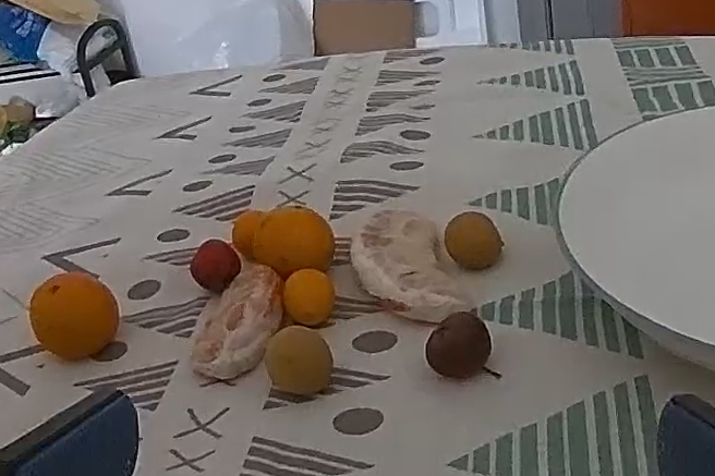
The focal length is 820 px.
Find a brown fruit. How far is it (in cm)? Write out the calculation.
Position in the image: (457, 346)
Edge pixels: (435, 372), (484, 323)
Size in pixels = √((484 − 435)² + (372 − 323)²) = 69 px
Actual size ≈ 2.7 cm
Distance from the camera = focal length × actual size / size in pixels = 820 × 2.7 / 69 = 32.1 cm
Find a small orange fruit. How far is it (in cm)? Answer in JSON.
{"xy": [305, 288], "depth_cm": 35.5}
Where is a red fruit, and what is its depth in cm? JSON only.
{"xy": [215, 263], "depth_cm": 38.5}
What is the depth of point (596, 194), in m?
0.359
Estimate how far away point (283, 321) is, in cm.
36.5
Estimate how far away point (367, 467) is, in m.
0.280
